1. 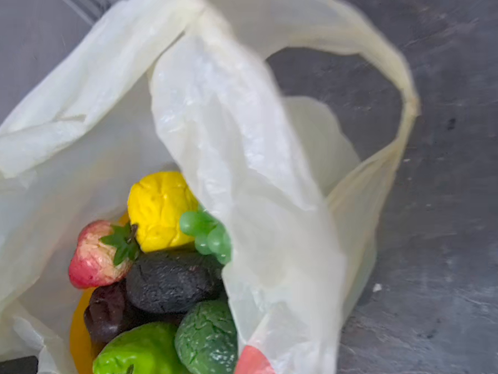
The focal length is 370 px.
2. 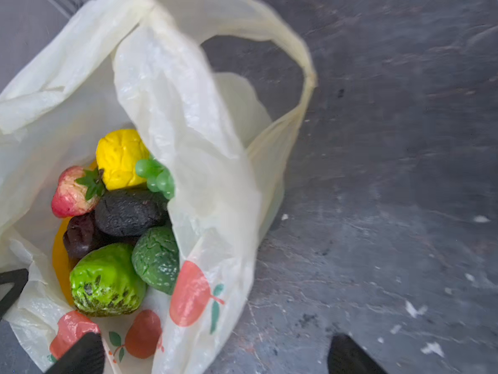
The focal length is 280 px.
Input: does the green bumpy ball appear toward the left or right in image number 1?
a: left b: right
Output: a
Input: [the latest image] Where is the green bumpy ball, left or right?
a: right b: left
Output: b
